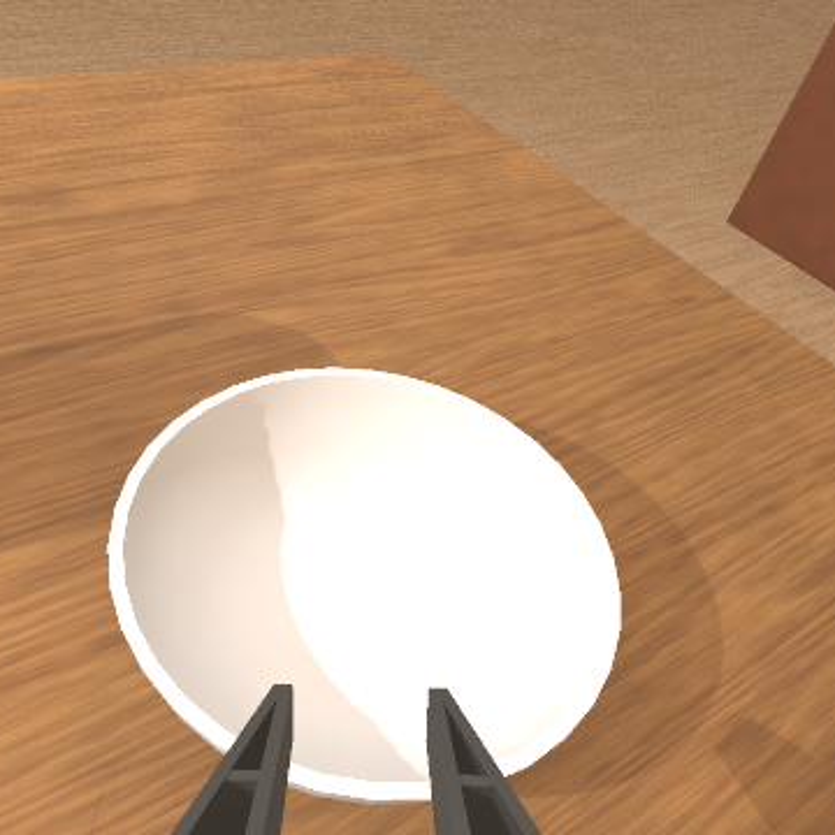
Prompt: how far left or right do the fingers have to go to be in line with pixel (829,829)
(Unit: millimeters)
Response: 107 mm to the right

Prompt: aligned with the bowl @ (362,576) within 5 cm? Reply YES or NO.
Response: YES

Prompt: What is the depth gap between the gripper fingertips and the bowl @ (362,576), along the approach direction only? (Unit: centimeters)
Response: 10.4 cm

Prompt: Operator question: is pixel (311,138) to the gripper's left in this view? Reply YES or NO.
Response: YES

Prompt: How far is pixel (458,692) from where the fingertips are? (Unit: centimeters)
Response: 9.5 cm

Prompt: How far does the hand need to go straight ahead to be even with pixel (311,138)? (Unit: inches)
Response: 13.1 in

